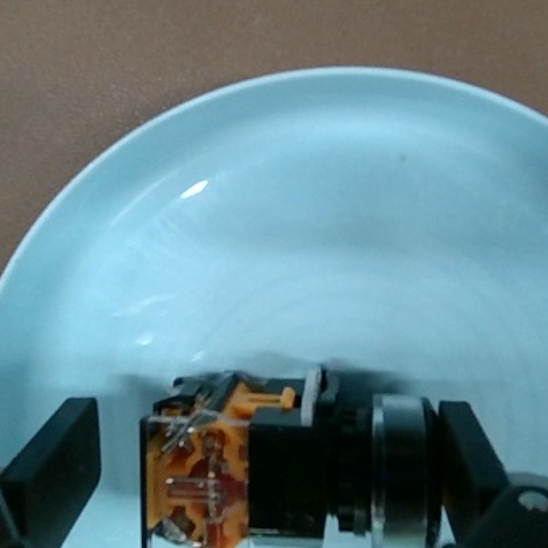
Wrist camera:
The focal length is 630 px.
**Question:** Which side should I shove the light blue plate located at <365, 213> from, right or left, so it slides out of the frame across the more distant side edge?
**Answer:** Right.

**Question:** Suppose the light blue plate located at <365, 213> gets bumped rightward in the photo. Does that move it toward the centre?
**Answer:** No.

